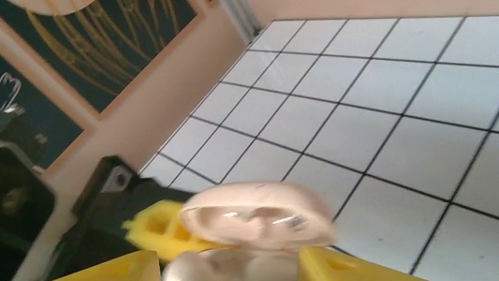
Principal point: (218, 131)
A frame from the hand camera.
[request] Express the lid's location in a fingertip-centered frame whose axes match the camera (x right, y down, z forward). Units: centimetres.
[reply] 1.2, -0.8, 2.5
